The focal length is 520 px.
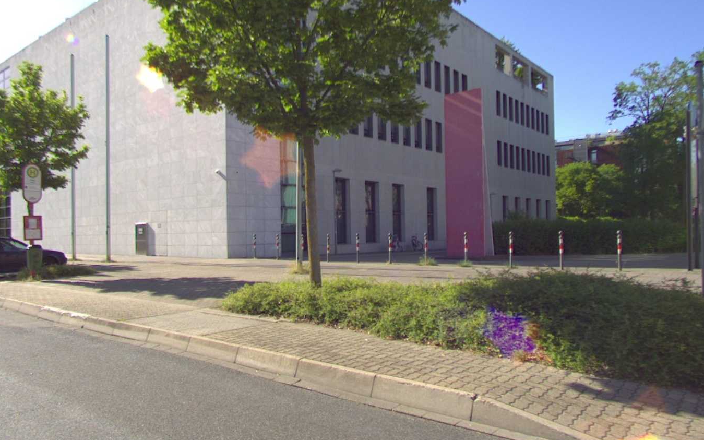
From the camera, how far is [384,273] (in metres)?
15.1

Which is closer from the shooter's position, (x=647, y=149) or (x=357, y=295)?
(x=357, y=295)

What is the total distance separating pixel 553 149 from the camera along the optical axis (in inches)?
2407

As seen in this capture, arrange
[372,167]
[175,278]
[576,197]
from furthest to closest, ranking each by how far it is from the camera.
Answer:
1. [576,197]
2. [372,167]
3. [175,278]

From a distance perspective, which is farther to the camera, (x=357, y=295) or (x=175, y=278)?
(x=175, y=278)

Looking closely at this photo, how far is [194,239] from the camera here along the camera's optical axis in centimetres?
2512

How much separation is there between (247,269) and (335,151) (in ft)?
43.1

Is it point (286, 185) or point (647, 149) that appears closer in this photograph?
point (286, 185)

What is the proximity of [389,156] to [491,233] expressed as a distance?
12.8m

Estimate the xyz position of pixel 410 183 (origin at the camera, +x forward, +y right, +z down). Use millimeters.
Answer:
(36373, 4014, -2456)

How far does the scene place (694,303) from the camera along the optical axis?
5307 millimetres

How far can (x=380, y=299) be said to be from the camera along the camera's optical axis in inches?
289

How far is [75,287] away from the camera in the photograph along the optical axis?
1359cm

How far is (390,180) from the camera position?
1352 inches

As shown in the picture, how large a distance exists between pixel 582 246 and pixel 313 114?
86.7ft

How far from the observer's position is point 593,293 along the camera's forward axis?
5977mm

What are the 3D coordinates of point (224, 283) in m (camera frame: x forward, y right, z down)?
(13.73, -3.40, 1.65)

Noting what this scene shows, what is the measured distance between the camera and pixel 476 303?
6496 millimetres

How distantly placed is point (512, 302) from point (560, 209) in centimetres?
7236

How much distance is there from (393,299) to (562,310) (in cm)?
227

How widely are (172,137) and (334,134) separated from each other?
1966 centimetres

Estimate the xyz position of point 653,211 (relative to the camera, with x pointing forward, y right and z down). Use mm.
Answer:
(44658, 24923, -728)

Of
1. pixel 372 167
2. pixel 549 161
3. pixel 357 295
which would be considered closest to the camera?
pixel 357 295
